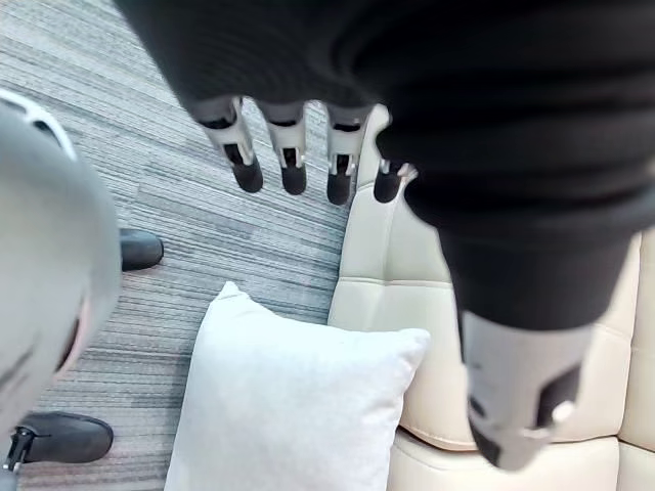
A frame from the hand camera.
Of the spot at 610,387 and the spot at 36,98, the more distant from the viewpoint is the spot at 610,387.
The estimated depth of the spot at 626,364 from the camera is 65.8 centimetres.
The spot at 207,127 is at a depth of 11.6 centimetres.
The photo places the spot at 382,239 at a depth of 52.0 centimetres.
